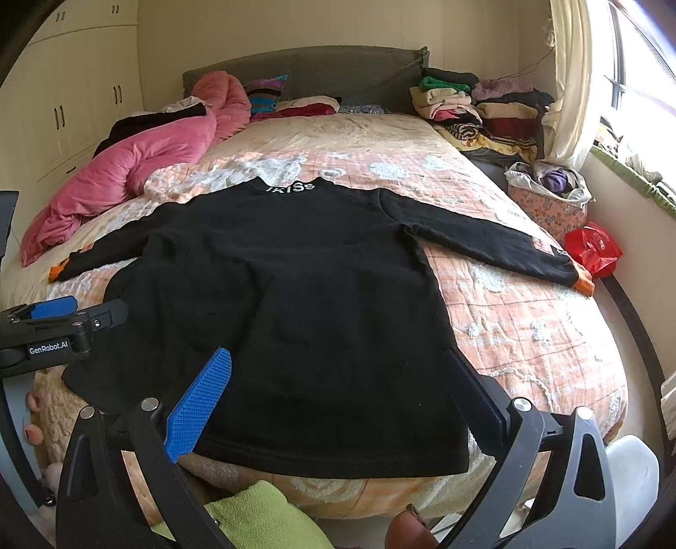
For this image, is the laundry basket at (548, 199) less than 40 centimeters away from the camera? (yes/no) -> No.
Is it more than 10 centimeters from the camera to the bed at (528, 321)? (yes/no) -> Yes.
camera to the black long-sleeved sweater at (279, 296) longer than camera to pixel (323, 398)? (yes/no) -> Yes.
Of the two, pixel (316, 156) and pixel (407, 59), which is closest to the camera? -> Pixel (316, 156).
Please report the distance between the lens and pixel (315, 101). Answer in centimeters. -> 157.1 centimeters.
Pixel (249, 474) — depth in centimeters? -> 15.7 centimeters.
